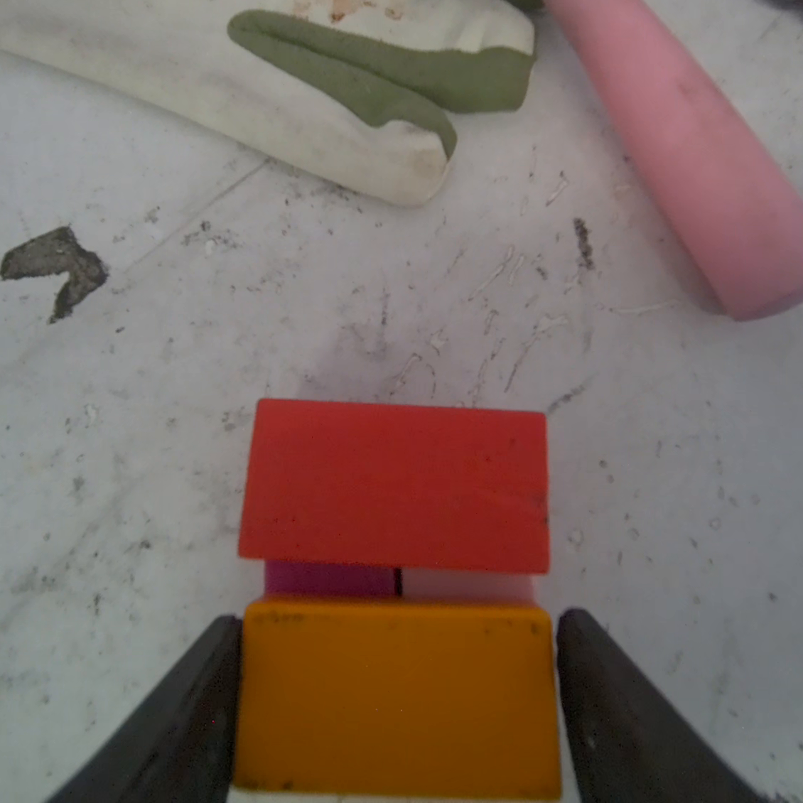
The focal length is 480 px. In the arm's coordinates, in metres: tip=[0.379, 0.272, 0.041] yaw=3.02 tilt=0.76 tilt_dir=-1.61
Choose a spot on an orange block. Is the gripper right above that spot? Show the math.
Orange block: pixel (393, 698)
Where the gripper would land: (392, 636)
Offset right in the image: about 0.001 m
Offset up in the image: about -0.008 m
Image right, in the arm's axes = (cos(yaw), sin(yaw)) = (cos(3.02), sin(3.02)) = (-0.993, 0.121)
Image up, in the arm's axes = (-sin(yaw), cos(yaw)) = (-0.121, -0.993)
Move = offset right * image right + offset up * image up = 0.001 * (-0.993, 0.121) + (-0.008) * (-0.121, -0.993) = (0.000, 0.008) m
New position = tip + move = (0.379, 0.272) + (0.000, 0.008) = (0.379, 0.280) m
Distance to move = sqrt(0.000^2 + 0.008^2) = 0.008 m
Lined up (within 0.02 m)? 0.008 < 0.02, so yes
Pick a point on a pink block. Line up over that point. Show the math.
Pink block: pixel (288, 579)
Where the gripper would land: (392, 636)
Offset right in the image: about -0.020 m
Offset up in the image: about 0.010 m
Image right, in the arm's axes = (cos(yaw), sin(yaw)) = (cos(3.02), sin(3.02)) = (-0.993, 0.121)
Image up, in the arm's axes = (-sin(yaw), cos(yaw)) = (-0.121, -0.993)
Move = offset right * image right + offset up * image up = -0.020 * (-0.993, 0.121) + 0.010 * (-0.121, -0.993) = (0.019, -0.012) m
New position = tip + move = (0.379, 0.272) + (0.019, -0.012) = (0.398, 0.260) m
Distance to move = sqrt(0.019^2 + (-0.012)^2) = 0.022 m
Lined up before the move (within 0.02 m)? 0.022 >= 0.02, so no
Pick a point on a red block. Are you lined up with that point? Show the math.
Red block: pixel (374, 484)
Where the gripper would land: (392, 636)
Offset right in the image: about -0.003 m
Offset up in the image: about 0.027 m
Image right, in the arm's axes = (cos(yaw), sin(yaw)) = (cos(3.02), sin(3.02)) = (-0.993, 0.121)
Image up, in the arm's axes = (-sin(yaw), cos(yaw)) = (-0.121, -0.993)
Move = offset right * image right + offset up * image up = -0.003 * (-0.993, 0.121) + 0.027 * (-0.121, -0.993) = (0.000, -0.027) m
New position = tip + move = (0.379, 0.272) + (0.000, -0.027) = (0.379, 0.245) m
Distance to move = sqrt(0.000^2 + (-0.027)^2) = 0.027 m
Lined up (within 0.02 m)? 0.027 >= 0.02, so no
